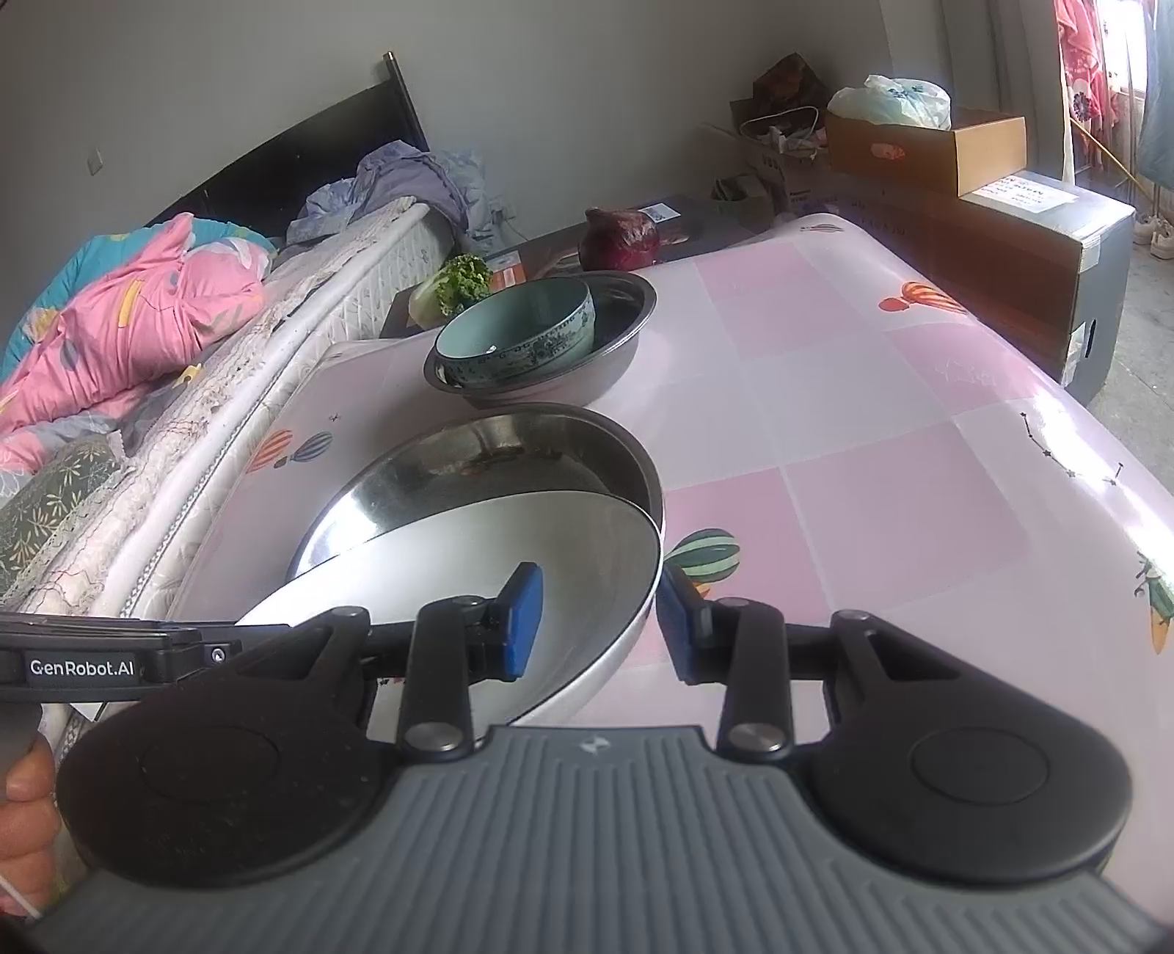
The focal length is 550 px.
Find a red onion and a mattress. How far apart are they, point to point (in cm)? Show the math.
Red onion: pixel (621, 240), depth ≈ 59.4 cm
Mattress: pixel (156, 528), depth ≈ 42.0 cm
Gap in the image plane ≈ 57.0 cm
Depth gap = 59.4 - 42.0 = 17.4 cm
Distance = √(gap in the image plane² + depth gap²) = √(57.0² + 17.4²) = 59.6 cm
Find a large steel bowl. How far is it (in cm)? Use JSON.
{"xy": [523, 448], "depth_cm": 30.0}
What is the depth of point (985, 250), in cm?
69.3
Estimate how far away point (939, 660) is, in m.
0.066
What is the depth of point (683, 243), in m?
0.708
